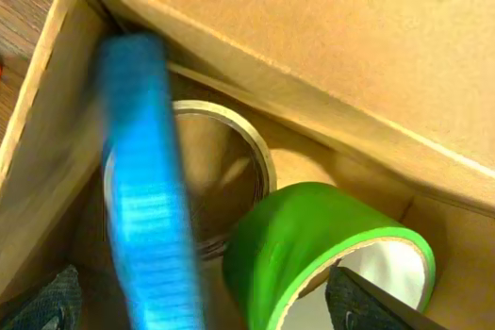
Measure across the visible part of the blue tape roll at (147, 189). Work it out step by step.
True size ≈ 2.7 cm
Opposite edges: (105, 195), (182, 184)
Size in pixels = √((182 − 105)² + (195 − 184)²) = 78 px
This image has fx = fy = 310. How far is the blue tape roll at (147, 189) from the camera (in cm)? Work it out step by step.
Depth = focal length × true size / size in pixels = 310 × 2.7 / 78 = 10.7 cm
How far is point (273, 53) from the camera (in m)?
0.077
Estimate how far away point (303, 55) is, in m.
0.078
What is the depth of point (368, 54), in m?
0.084
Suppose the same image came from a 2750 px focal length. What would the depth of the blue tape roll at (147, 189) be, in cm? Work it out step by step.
Depth = focal length × true size / size in pixels = 2750 × 2.7 / 78 = 95.2 cm
